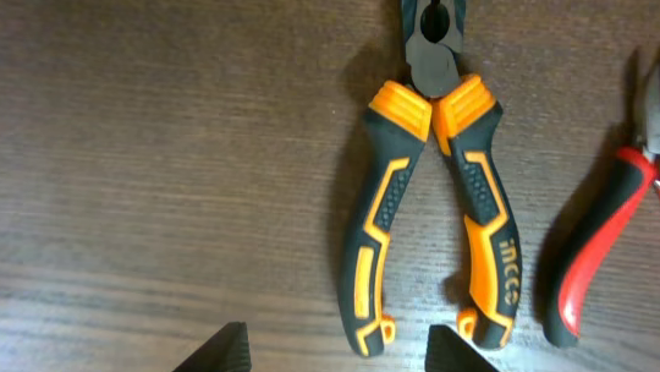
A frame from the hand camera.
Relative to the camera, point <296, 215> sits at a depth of 15.6 cm.
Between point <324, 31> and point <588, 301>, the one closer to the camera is point <324, 31>.
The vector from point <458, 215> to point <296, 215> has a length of 6.4 cm.
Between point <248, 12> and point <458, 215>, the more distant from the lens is point <458, 215>.
